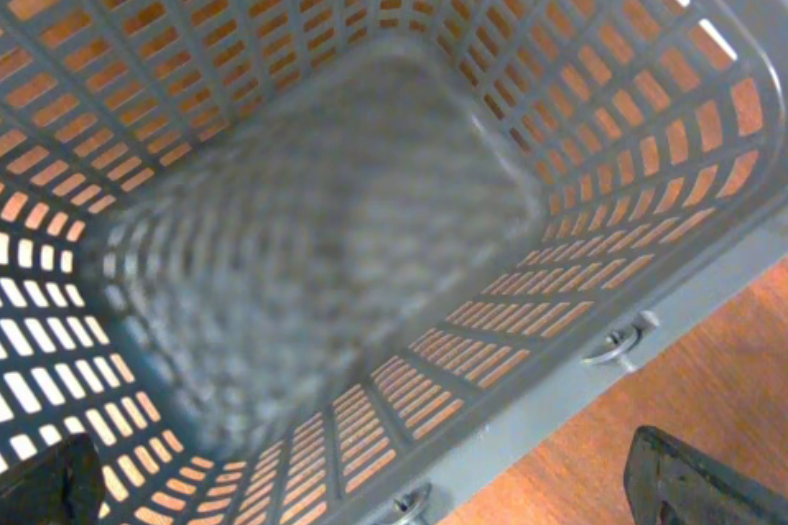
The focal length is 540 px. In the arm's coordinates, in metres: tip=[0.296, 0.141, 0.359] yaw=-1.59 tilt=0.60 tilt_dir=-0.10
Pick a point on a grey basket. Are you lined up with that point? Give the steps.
Grey basket: pixel (665, 104)
Going straight down, the gripper lands at: (345, 372)
Offset right in the picture ≈ 0.179 m
Offset up in the picture ≈ 0.159 m
Picture right, in the arm's axes = (cos(yaw), sin(yaw)) = (cos(-1.59), sin(-1.59)) = (-0.019, -1.000)
Picture up, in the arm's axes = (-sin(yaw), cos(yaw)) = (1.000, -0.019)
Move = offset right × picture right + offset up × picture up = 0.179 × (-0.019, -1.000) + 0.159 × (1.000, -0.019) = (0.156, -0.182) m
Goal = tip + move = (0.296, 0.141) + (0.156, -0.182) = (0.452, -0.041) m
Distance to move = √(0.156² + (-0.182)²) = 0.240 m
Lined up (within 0.02 m)? 0.240 ≥ 0.02, so no
